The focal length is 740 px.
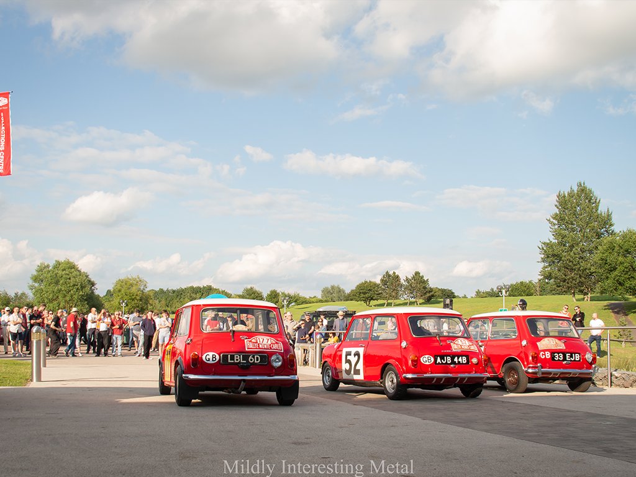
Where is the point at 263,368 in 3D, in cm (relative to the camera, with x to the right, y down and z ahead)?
(-93, 219, 1248)

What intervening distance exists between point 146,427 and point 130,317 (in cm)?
2580

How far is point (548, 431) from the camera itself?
379 inches

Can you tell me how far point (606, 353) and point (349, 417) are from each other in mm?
11295

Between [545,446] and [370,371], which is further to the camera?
[370,371]

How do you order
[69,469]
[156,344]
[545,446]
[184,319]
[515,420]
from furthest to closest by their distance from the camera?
[156,344] > [184,319] > [515,420] > [545,446] > [69,469]

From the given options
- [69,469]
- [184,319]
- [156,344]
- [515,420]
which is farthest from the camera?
[156,344]

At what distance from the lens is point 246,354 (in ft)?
40.9

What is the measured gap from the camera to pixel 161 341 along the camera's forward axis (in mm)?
29078

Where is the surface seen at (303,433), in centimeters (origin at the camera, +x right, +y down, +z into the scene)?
(-18, 240, 909)

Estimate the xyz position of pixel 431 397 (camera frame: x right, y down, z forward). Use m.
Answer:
(2.36, 3.29, 15.36)

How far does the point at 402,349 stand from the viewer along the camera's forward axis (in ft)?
47.3

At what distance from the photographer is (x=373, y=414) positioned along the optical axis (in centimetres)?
1169

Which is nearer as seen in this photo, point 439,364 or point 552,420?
point 552,420

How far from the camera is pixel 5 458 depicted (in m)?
7.11

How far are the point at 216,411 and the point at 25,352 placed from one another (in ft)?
68.3

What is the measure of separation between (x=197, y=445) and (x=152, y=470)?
1453mm

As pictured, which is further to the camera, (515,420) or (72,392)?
(72,392)

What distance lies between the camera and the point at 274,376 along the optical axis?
12516mm

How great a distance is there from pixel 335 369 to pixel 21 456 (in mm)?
9898

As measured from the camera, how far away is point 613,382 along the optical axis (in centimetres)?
1912

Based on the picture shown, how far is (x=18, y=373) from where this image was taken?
743 inches

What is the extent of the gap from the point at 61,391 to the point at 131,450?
313 inches
